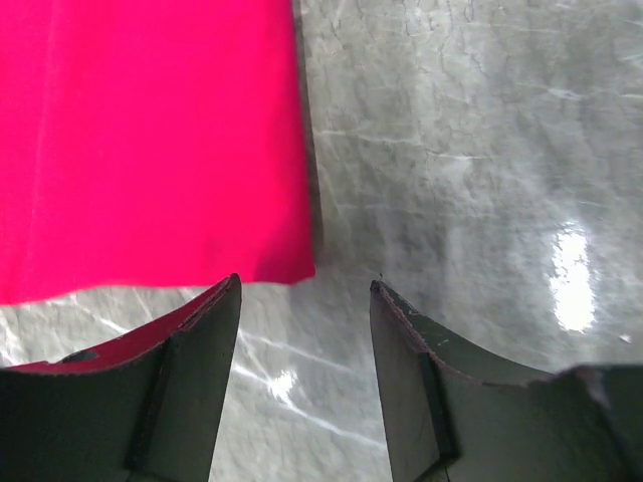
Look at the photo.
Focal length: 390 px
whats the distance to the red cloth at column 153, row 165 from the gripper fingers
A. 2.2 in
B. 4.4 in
B. 4.4 in
